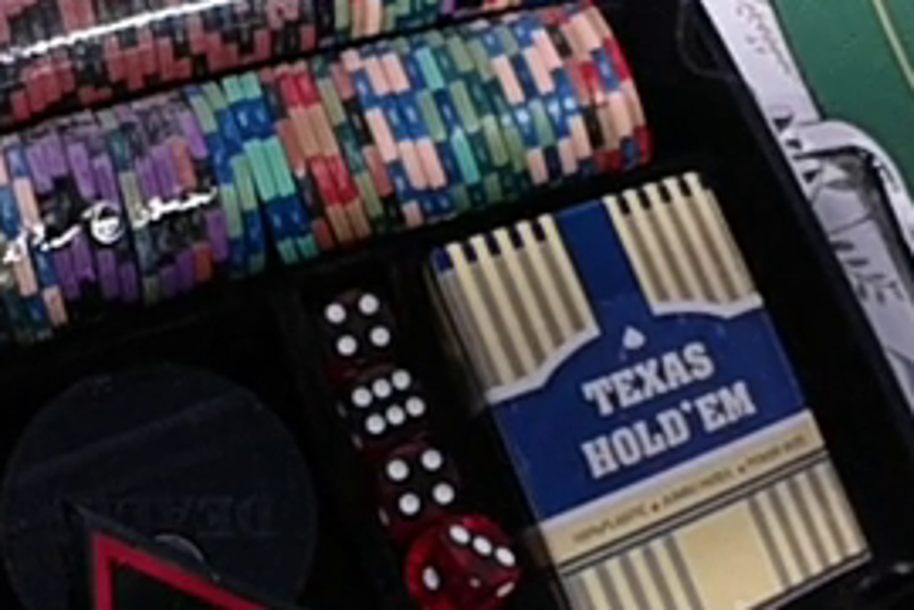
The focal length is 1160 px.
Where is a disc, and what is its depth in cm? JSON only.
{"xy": [170, 452], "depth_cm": 21.3}
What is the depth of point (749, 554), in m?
0.223
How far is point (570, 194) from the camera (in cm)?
24.1
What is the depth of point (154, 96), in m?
0.211
